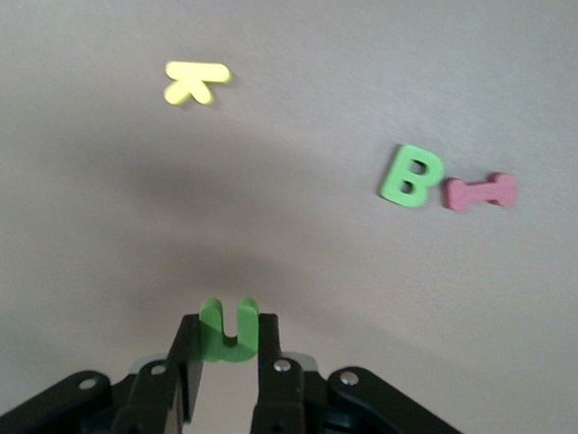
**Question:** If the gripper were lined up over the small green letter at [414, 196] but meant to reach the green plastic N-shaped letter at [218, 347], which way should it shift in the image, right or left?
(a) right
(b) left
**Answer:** (b) left

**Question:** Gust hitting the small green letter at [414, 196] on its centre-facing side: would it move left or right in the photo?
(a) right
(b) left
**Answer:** (a) right

